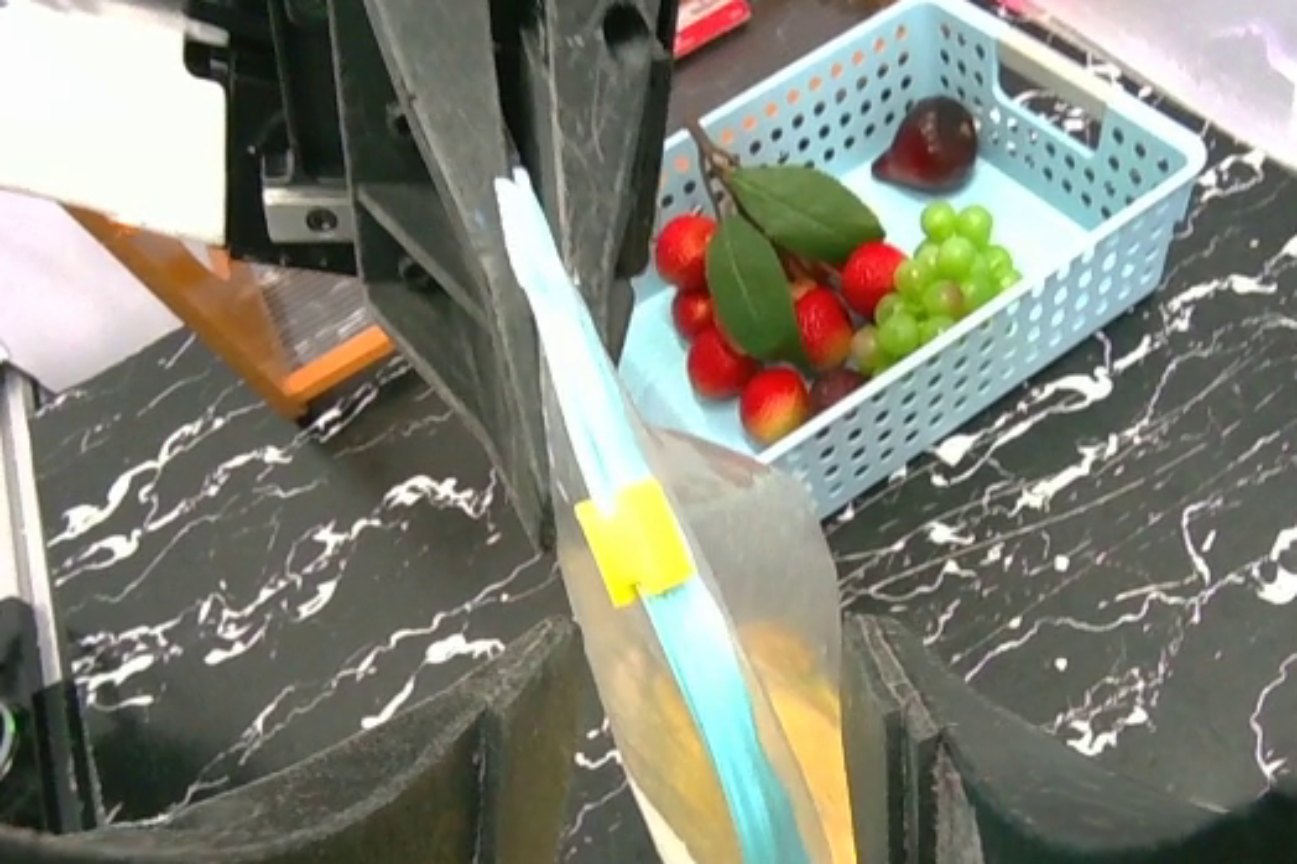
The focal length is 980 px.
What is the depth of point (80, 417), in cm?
63.3
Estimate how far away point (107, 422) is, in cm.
62.4
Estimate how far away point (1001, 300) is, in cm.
41.5
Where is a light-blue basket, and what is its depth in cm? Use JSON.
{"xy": [1090, 194], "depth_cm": 51.0}
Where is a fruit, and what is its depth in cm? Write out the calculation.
Pixel: (681, 241)
Edge pixels: (676, 285), (688, 215)
Size in the image = √((688 - 676)² + (285 - 215)²) = 71 px
Physical size ≈ 3.6 cm
Depth = focal length × physical size / size in the image = 980 × 3.6 / 71 = 49.7 cm
